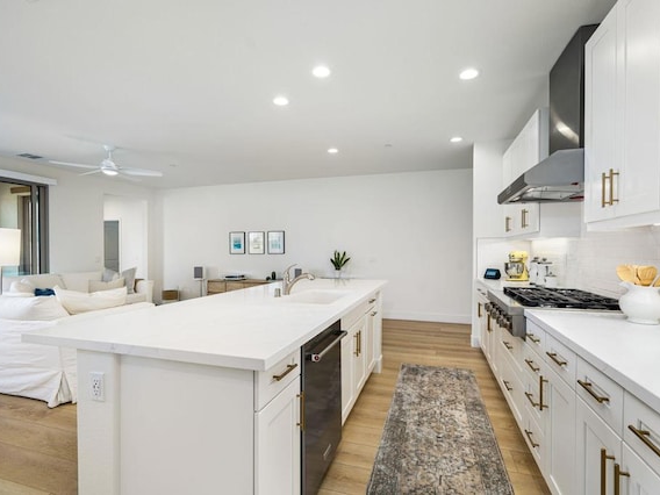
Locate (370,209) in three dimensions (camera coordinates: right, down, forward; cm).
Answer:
(76, -70, 611)

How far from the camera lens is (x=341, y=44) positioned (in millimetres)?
2138

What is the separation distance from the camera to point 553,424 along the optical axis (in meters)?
1.54

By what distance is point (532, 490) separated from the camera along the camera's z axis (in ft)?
5.60

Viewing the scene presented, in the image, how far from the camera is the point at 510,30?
198cm

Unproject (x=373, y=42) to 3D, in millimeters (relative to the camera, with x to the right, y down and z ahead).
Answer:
(285, -1327, 2114)

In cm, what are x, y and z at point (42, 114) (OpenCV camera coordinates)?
(-285, -132, 331)

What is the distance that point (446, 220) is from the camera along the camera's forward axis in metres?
5.65

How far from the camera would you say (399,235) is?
5938mm

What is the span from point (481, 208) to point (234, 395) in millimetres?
3831

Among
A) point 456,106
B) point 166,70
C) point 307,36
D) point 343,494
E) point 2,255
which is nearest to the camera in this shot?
point 343,494

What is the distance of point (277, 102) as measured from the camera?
3.00m

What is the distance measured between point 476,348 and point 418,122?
2850mm

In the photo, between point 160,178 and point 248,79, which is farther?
point 160,178

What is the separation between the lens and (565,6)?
5.79ft

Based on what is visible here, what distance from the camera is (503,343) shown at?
8.32ft

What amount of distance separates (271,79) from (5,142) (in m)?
3.96

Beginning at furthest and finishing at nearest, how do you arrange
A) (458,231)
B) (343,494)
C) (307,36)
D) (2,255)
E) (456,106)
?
(458,231), (2,255), (456,106), (307,36), (343,494)

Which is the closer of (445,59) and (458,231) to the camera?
(445,59)

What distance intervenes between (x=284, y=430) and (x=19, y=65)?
3.13 metres

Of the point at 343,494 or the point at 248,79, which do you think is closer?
the point at 343,494

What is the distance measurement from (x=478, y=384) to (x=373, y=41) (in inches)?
117

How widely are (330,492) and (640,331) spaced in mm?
1687
